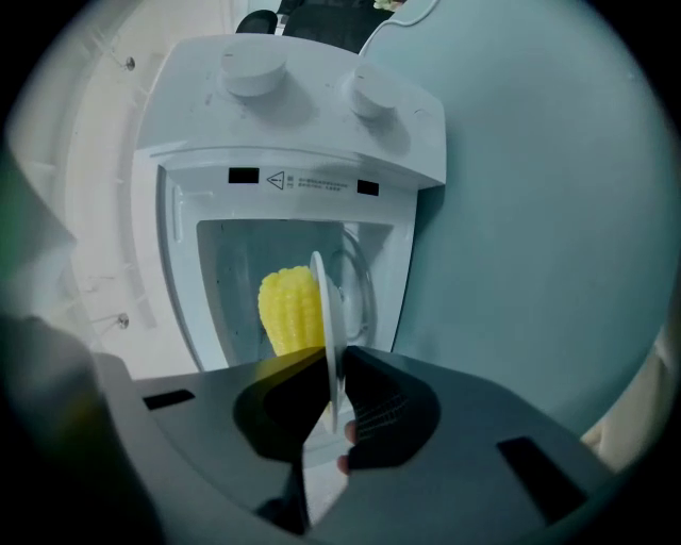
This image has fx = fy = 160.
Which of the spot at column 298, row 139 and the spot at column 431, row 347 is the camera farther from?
The spot at column 431, row 347.
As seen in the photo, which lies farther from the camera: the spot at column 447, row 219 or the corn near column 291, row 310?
The spot at column 447, row 219.
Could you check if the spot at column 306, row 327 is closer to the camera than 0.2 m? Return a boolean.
True
